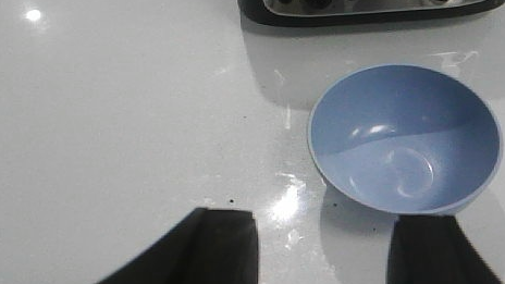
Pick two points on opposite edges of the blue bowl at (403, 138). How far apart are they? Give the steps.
Real size ≈ 13.3 cm
Opposite edges: (308, 139), (501, 139)
Apparent size = 501 - 308 = 193 px
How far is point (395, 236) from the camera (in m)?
0.11
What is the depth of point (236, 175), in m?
0.42
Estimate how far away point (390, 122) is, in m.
0.43
